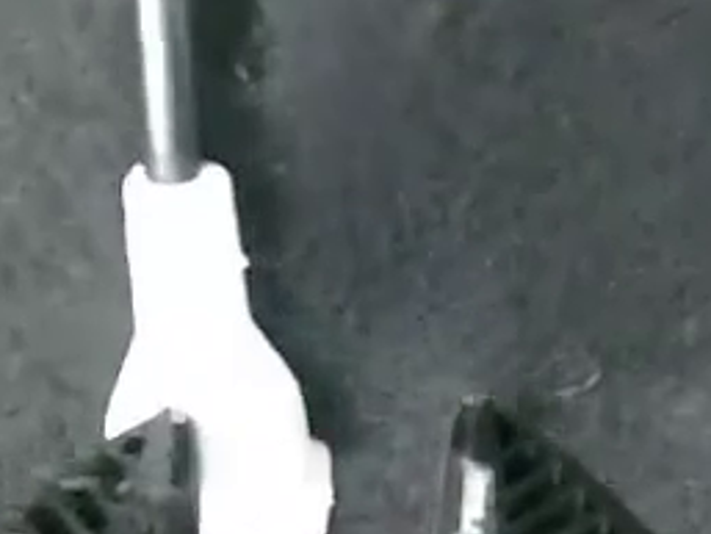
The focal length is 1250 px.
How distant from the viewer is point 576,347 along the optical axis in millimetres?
124

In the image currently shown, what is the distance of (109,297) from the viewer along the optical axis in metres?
0.121

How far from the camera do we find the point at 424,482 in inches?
5.23

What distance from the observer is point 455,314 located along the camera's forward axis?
0.122m

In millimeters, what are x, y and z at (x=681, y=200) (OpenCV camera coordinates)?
(29, -6, 116)

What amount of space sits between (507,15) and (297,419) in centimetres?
4.4

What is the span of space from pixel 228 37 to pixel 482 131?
24 millimetres

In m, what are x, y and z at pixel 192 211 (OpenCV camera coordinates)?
(-0.015, -0.005, 0.112)

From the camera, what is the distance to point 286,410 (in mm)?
121

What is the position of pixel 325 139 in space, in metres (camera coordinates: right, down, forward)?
(-0.003, -0.011, 0.113)

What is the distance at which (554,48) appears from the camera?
10.9cm

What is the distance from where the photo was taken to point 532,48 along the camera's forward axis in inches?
4.28

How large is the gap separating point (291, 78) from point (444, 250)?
0.073 ft

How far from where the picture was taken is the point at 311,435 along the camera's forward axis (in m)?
0.129

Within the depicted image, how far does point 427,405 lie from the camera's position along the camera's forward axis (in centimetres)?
12.8

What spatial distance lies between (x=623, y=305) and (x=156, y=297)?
0.044 m

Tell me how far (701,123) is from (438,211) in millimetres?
24
